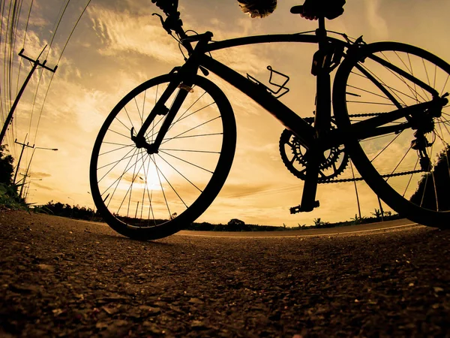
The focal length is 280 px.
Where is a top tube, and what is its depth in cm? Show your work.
Position in the image: (268, 40)
Edge pixels: (205, 48), (346, 42)
Apparent size = √((346 - 205)² + (48 - 42)²) = 141 px
Physical size ≈ 53.6 cm
Depth = focal length · physical size / apparent size = 280 · 53.6 / 141 = 106.4 cm
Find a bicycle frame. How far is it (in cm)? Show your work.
Position in the image: (274, 107)
Edge pixels: (170, 84), (406, 125)
Apparent size = √((406 - 170)² + (125 - 84)²) = 240 px
Physical size ≈ 85.9 cm
Depth = focal length · physical size / apparent size = 280 · 85.9 / 240 = 100.2 cm
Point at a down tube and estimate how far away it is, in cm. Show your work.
Position in the image: (262, 100)
Edge pixels: (202, 55), (313, 139)
Apparent size = √((313 - 202)² + (139 - 55)²) = 139 px
Physical size ≈ 50.4 cm
Depth = focal length · physical size / apparent size = 280 · 50.4 / 139 = 101.5 cm
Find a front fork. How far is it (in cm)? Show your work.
Position in the image: (179, 99)
Edge pixels: (143, 147), (208, 31)
Apparent size = √((208 - 143)² + (147 - 31)²) = 133 px
Physical size ≈ 52.3 cm
Depth = focal length · physical size / apparent size = 280 · 52.3 / 133 = 110.1 cm
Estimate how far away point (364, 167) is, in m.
0.859
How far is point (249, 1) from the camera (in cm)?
110.3
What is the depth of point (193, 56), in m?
1.120
